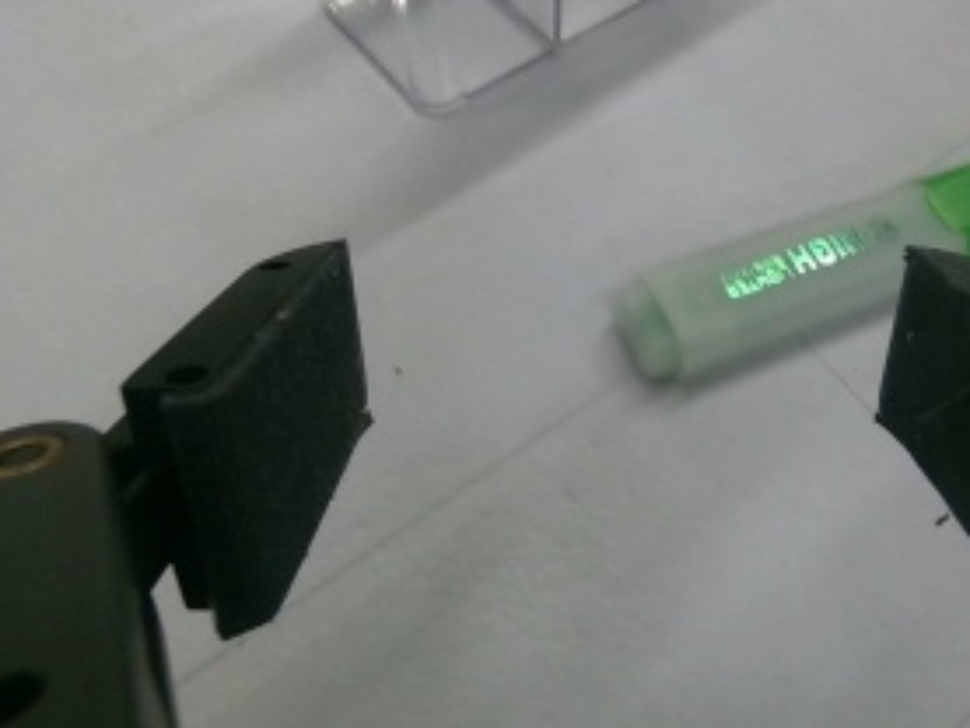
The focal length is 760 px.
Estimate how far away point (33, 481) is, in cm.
6.7
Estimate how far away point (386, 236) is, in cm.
18.4
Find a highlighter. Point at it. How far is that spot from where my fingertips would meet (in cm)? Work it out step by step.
Where the fingertips would meet: pixel (608, 331), depth ≈ 10.8 cm
Highlighter: pixel (740, 299), depth ≈ 16.5 cm
Ahead = object depth − fingertip depth = 16.5 − 10.8 = 5.7 cm
Right of the fingertips ≈ 3.1 cm
Down from the fingertips ≈ -1.0 cm
Total distance = √(ahead² + right² + down²) = √(5.7² + 3.1² + (-1.0)²) = 6.6 cm
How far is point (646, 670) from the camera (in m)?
0.142
